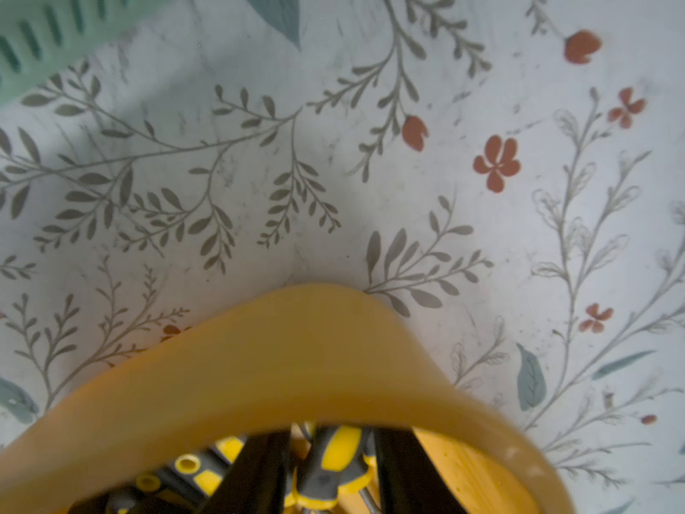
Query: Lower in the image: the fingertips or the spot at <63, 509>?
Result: The spot at <63, 509>
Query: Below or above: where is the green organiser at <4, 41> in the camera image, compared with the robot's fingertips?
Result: Above
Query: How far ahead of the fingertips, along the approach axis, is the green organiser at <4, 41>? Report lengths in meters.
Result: 0.032 meters
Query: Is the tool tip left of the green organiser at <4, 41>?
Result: No
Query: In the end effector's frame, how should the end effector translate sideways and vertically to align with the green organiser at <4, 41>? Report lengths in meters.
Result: Left by 0.093 meters / up by 0.101 meters
